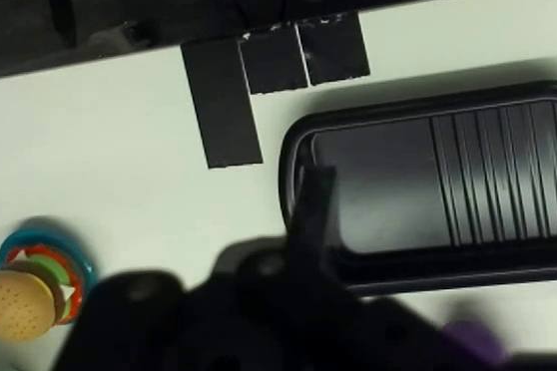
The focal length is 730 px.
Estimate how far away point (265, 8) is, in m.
0.622
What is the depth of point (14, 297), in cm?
62.1
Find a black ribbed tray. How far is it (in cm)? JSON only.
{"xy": [456, 188], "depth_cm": 57.7}
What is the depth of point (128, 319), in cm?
10.1
